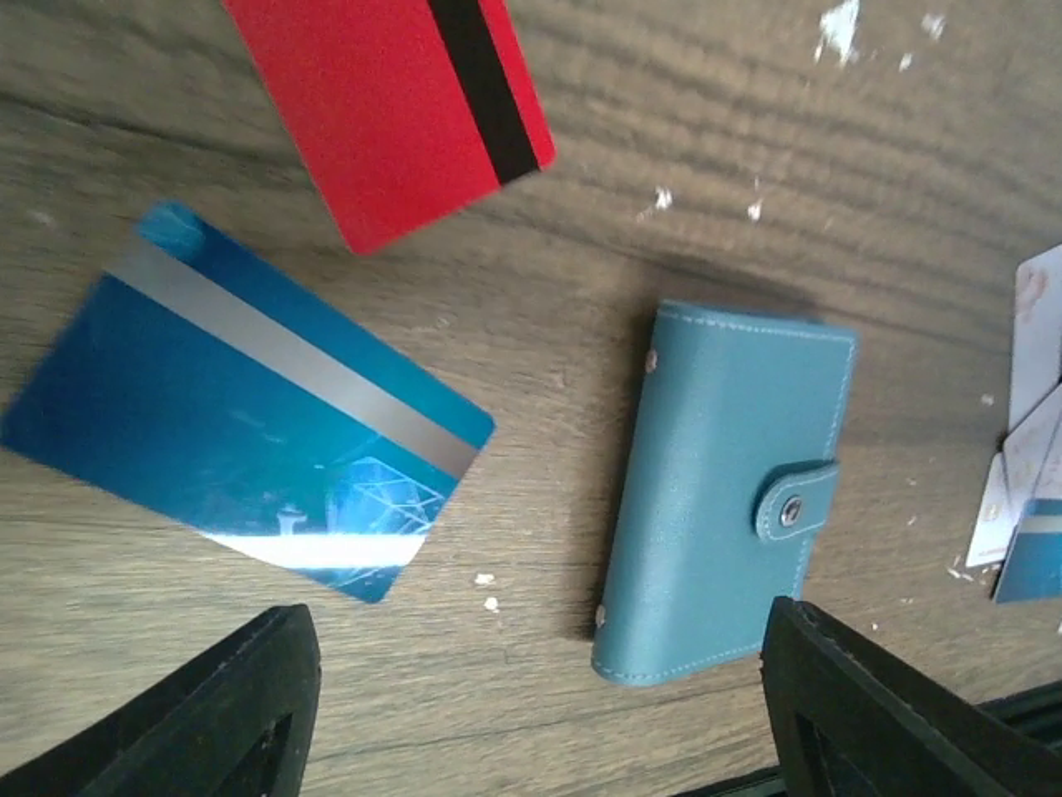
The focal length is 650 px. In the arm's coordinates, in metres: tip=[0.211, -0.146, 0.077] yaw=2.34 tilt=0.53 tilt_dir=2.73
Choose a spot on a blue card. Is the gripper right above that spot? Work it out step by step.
Blue card: pixel (204, 391)
Going straight down, the gripper lands at: (403, 491)
Error right in the image ~ -0.039 m
Error up in the image ~ 0.029 m
Image right, in the arm's axes = (cos(yaw), sin(yaw)) = (cos(2.34), sin(2.34)) = (-0.696, 0.718)
Image up, in the arm's axes = (-sin(yaw), cos(yaw)) = (-0.718, -0.696)
Move = error right * image right + error up * image up = -0.039 * (-0.696, 0.718) + 0.029 * (-0.718, -0.696) = (0.006, -0.048) m
New position = tip + move = (0.211, -0.146) + (0.006, -0.048) = (0.217, -0.194) m
Distance to move = sqrt(0.006**2 + (-0.048)**2) = 0.048 m
Lined up (within 0.02 m)? 0.048 >= 0.02, so no
